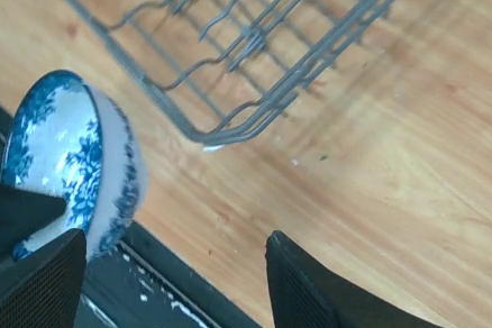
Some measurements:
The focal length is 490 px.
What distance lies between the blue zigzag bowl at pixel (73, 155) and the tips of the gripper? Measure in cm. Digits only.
18.9

